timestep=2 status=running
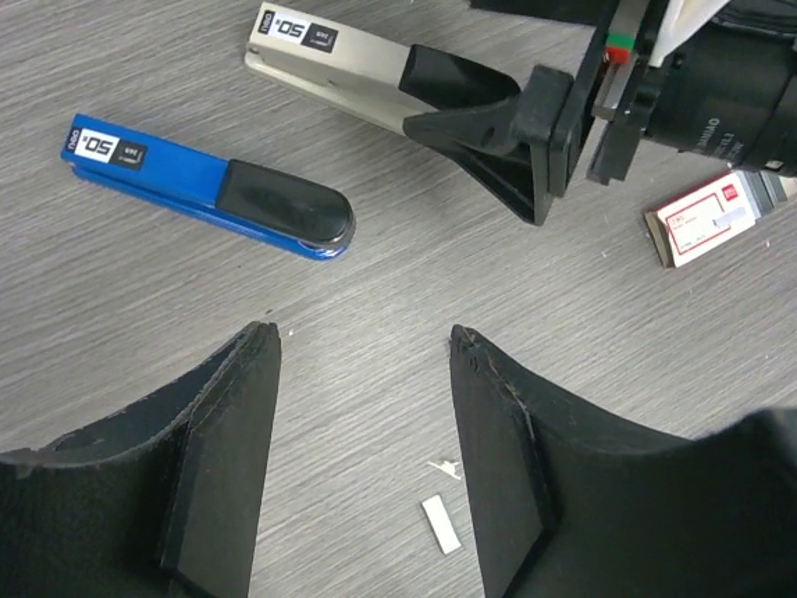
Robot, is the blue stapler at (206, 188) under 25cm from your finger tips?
yep
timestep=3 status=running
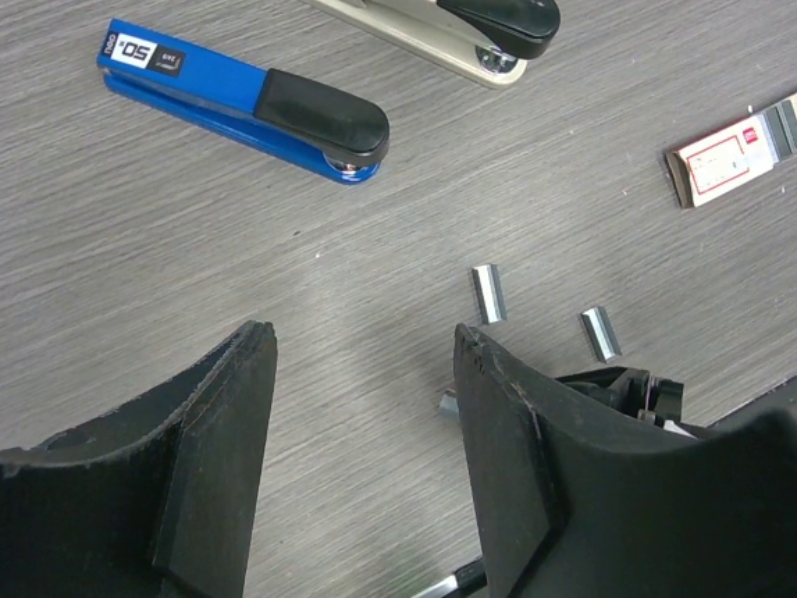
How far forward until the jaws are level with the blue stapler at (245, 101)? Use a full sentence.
The blue stapler at (245, 101) lies ahead of the gripper tips, along the gripper axis, by 14.2cm.
